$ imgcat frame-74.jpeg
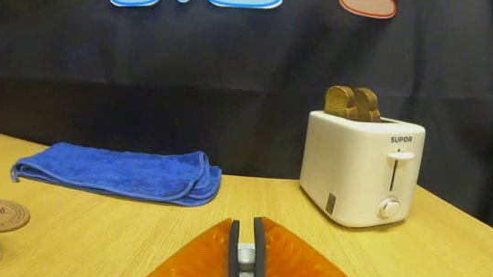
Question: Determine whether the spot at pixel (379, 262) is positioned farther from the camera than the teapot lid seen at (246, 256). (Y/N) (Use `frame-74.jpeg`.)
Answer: Y

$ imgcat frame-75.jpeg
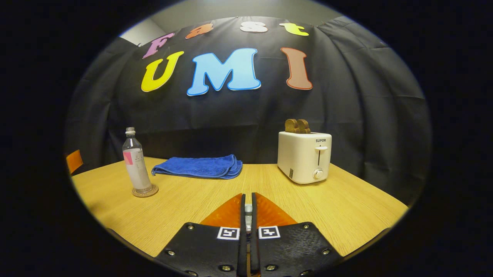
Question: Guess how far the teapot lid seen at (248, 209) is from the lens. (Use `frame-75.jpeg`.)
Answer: 3.9 inches

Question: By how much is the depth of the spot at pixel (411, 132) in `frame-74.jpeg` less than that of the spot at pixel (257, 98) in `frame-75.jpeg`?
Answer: 6.7 inches

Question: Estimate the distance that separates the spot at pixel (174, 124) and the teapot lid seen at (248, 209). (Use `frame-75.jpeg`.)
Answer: 22.9 inches

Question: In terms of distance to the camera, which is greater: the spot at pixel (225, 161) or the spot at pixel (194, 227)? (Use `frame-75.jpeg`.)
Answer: the spot at pixel (225, 161)

